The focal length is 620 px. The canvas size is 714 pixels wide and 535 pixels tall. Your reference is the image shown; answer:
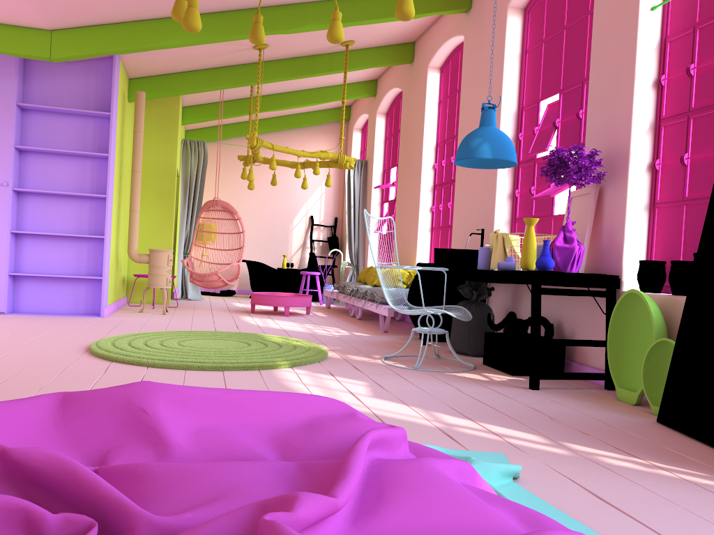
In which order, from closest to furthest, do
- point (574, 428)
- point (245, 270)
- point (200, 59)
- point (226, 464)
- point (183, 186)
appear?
point (226, 464), point (574, 428), point (200, 59), point (183, 186), point (245, 270)

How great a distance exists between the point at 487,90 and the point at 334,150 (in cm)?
682

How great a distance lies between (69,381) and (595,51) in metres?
4.45

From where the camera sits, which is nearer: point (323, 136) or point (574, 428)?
point (574, 428)

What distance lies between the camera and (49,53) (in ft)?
20.2

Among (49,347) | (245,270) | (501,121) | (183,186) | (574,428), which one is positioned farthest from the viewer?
(245,270)

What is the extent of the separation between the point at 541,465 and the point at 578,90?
3.92m

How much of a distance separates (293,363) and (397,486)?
3.49m

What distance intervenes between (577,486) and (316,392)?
1770mm

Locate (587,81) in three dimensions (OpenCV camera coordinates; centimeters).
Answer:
(197, -165, 528)

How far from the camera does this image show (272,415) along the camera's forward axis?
59.2 inches

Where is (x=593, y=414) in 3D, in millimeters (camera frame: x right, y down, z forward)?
(1358, 807, 3558)

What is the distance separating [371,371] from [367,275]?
187 inches

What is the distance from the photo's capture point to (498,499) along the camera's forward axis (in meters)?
1.38

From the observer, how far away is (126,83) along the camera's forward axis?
8.04 m

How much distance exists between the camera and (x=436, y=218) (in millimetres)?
8575

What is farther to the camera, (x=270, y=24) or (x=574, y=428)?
(x=270, y=24)

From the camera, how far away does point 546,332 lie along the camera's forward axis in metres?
5.02

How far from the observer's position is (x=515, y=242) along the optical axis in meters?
5.53

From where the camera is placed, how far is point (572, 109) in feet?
18.0

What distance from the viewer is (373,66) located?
9097 millimetres

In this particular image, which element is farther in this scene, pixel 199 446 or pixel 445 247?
pixel 445 247

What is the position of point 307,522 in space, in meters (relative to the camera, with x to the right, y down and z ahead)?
(-0.06, 0.31, 0.78)
